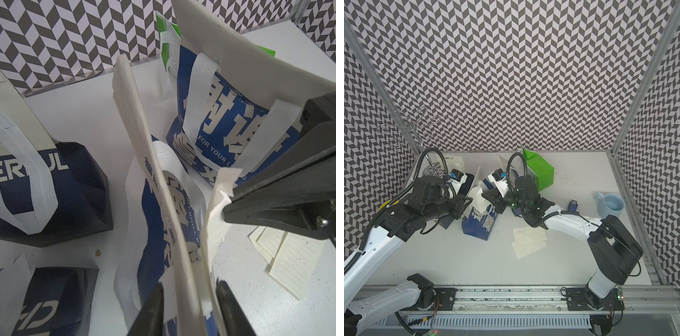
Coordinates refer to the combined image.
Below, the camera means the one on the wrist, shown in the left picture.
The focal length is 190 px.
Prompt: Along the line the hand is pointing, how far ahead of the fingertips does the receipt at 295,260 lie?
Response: Approximately 0.185 meters.

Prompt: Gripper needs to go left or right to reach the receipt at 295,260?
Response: Should be right.

